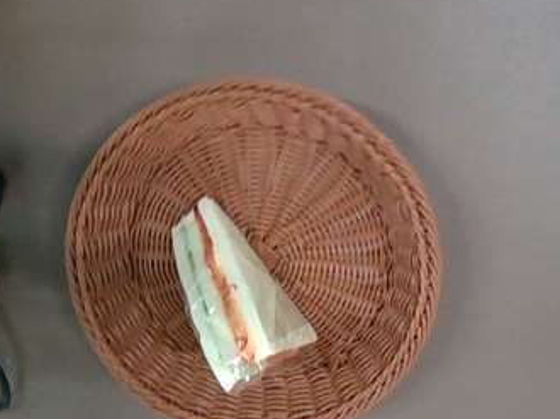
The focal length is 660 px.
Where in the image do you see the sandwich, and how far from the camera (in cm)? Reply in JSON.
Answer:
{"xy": [238, 296], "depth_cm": 47.5}

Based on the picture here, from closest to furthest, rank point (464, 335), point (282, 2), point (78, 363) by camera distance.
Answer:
1. point (282, 2)
2. point (464, 335)
3. point (78, 363)

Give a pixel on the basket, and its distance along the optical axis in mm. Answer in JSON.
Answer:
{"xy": [364, 177], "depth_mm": 523}

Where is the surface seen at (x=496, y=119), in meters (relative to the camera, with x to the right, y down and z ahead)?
(0.174, -0.072, 0.517)

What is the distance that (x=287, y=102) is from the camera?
1.572 ft

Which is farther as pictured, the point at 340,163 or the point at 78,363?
the point at 78,363

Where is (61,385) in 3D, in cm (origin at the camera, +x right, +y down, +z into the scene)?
(-20.0, 16.3, 61.9)

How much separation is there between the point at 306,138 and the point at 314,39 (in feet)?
0.256

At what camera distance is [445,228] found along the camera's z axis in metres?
0.542

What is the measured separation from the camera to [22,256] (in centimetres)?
59.6

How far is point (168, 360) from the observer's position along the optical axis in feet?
1.866

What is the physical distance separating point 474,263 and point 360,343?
0.118 m

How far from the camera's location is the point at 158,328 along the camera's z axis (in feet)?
1.889

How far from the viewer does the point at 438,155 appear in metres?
0.530

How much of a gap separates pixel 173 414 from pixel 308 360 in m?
0.120

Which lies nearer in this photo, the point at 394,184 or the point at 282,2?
the point at 394,184

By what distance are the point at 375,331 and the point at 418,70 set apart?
216 millimetres

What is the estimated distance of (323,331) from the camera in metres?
0.558

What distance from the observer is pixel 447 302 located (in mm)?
555
